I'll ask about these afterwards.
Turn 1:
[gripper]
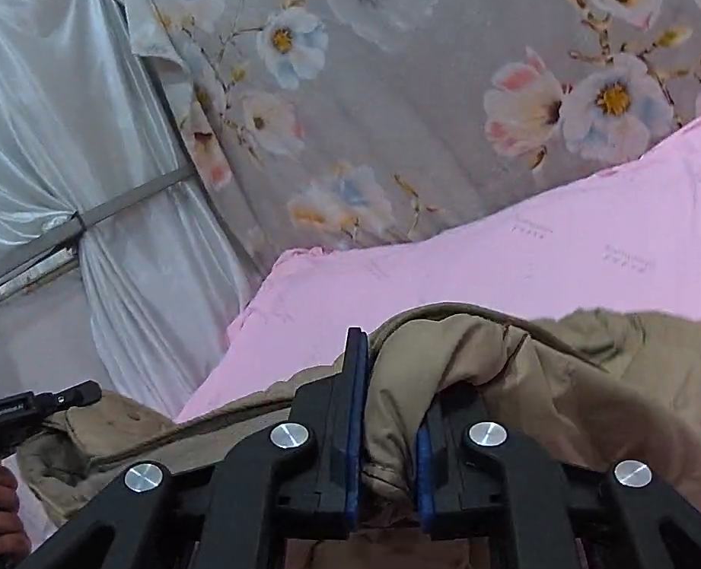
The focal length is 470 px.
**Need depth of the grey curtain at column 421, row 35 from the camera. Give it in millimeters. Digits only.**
756

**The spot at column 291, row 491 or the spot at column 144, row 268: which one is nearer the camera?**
spot at column 291, row 491

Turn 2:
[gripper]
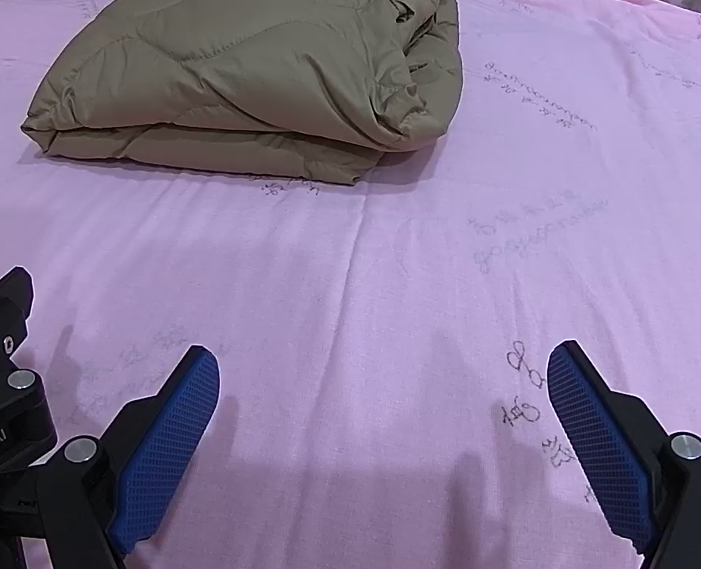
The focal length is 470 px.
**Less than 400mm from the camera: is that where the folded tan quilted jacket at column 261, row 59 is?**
yes

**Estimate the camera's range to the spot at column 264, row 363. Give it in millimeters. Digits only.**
169

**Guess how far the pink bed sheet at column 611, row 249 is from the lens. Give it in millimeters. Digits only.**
209

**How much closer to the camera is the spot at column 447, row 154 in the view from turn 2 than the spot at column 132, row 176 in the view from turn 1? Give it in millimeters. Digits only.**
663

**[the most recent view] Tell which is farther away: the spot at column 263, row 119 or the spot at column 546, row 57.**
spot at column 546, row 57

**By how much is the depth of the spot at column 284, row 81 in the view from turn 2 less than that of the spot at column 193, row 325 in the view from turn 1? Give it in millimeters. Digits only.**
802

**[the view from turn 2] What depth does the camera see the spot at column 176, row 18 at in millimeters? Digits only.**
233

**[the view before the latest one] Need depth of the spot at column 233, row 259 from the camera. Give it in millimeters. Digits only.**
1112

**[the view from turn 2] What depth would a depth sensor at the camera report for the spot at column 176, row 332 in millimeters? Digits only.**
177

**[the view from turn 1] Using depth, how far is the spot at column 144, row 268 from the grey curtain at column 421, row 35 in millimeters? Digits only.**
722

